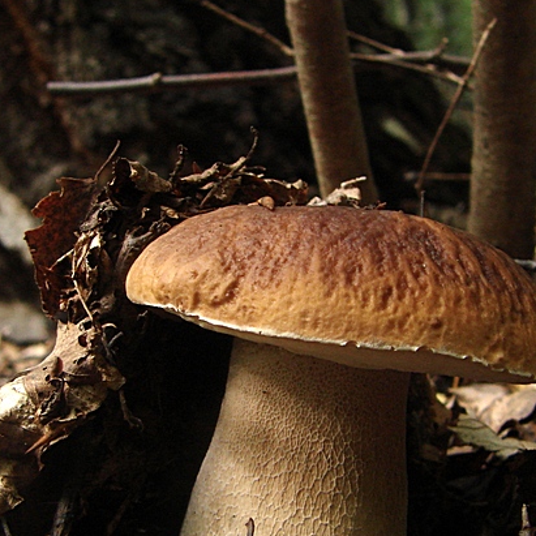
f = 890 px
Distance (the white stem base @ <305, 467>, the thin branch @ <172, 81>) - 25 cm
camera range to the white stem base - 29 cm
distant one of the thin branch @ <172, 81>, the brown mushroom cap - the thin branch
